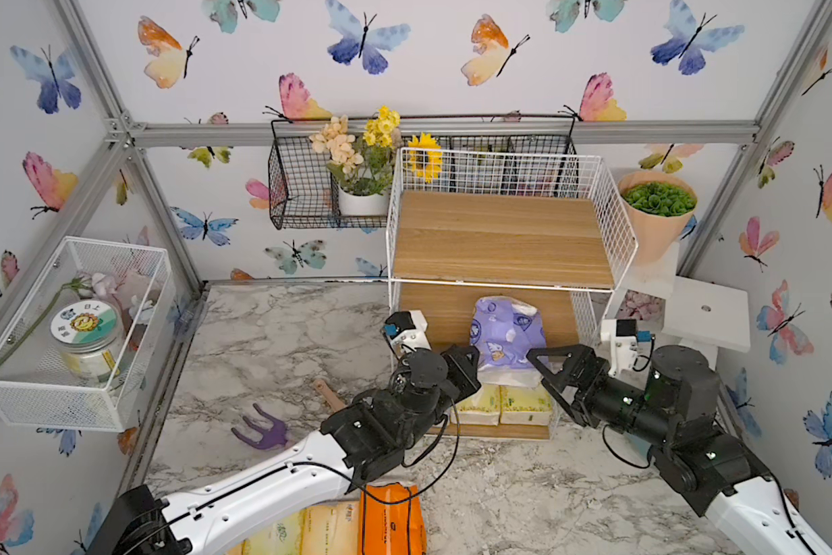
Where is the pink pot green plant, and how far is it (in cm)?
(661, 210), 85.1 cm
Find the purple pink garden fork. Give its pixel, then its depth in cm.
(269, 438), 97.1 cm
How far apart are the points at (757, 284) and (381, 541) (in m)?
0.86
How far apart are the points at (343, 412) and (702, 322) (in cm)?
72.4
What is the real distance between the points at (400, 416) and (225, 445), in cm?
54.6
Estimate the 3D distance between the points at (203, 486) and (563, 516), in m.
0.64
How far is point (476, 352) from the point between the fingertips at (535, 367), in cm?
8.8
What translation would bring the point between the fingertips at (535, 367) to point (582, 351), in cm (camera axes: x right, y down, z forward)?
3.8, -2.6, -8.8
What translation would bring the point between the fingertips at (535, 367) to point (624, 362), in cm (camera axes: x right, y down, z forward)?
10.5, -1.1, -5.2
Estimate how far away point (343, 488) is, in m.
0.54
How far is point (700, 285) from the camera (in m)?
1.01
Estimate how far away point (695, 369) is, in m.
0.55
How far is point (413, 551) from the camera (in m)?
0.79
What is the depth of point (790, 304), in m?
0.90
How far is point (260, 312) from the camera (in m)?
1.18
